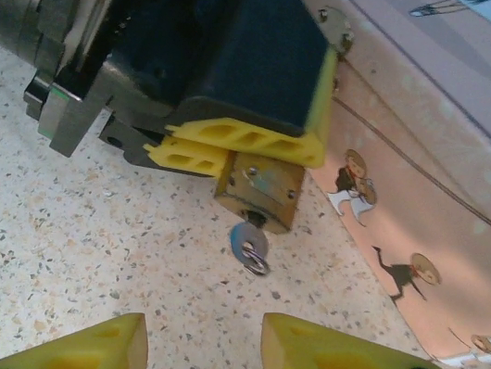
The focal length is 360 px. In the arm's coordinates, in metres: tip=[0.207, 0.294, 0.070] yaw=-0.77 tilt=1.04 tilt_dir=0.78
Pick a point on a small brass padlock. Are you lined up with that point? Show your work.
Small brass padlock: at (260, 189)
Where the gripper would land if lowered straight down: (198, 368)
Error right in the picture ≈ 0.019 m
Error up in the picture ≈ 0.045 m
Picture right, in the arm's axes = (cos(yaw), sin(yaw)) = (cos(-0.77), sin(-0.77)) = (0.718, -0.696)
Picture up, in the arm's axes = (-sin(yaw), cos(yaw)) = (0.696, 0.718)
Move = error right × picture right + error up × picture up = 0.019 × (0.718, -0.696) + 0.045 × (0.696, 0.718) = (0.045, 0.019) m
Goal = tip + move = (0.207, 0.294) + (0.045, 0.019) = (0.252, 0.313) m
Distance to move = √(0.045² + 0.019²) = 0.049 m
Lined up (within 0.02 m)? 0.049 ≥ 0.02, so no
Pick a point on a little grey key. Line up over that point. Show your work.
Little grey key: at (247, 241)
Where the gripper would land if lowered straight down: (198, 368)
Error right in the picture ≈ 0.016 m
Error up in the picture ≈ 0.032 m
Picture right, in the arm's axes = (cos(yaw), sin(yaw)) = (cos(-0.77), sin(-0.77)) = (0.718, -0.696)
Picture up, in the arm's axes = (-sin(yaw), cos(yaw)) = (0.696, 0.718)
Move = error right × picture right + error up × picture up = 0.016 × (0.718, -0.696) + 0.032 × (0.696, 0.718) = (0.034, 0.012) m
Goal = tip + move = (0.207, 0.294) + (0.034, 0.012) = (0.241, 0.306) m
Distance to move = √(0.034² + 0.012²) = 0.036 m
Lined up before moving (within 0.02 m)? 0.036 ≥ 0.02, so no
